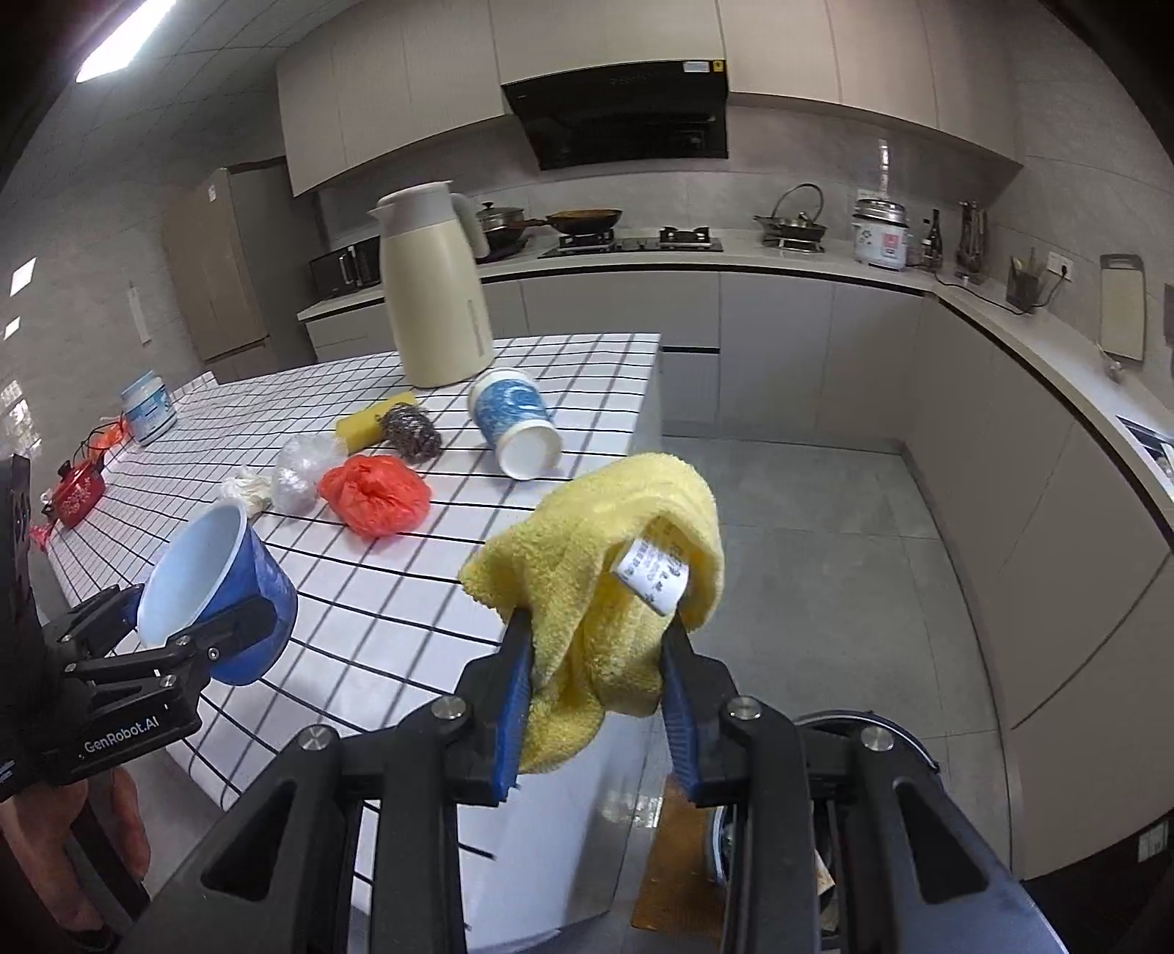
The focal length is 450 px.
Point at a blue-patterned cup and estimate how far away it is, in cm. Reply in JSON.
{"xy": [507, 405], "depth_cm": 34.2}
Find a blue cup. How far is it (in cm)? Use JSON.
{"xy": [213, 564], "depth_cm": 16.5}
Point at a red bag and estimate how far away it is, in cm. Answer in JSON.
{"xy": [381, 498], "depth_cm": 31.5}
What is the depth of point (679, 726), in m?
0.078
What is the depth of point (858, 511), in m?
1.466
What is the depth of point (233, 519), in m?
0.156
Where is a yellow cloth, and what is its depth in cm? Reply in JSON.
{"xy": [596, 641], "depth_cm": 10.3}
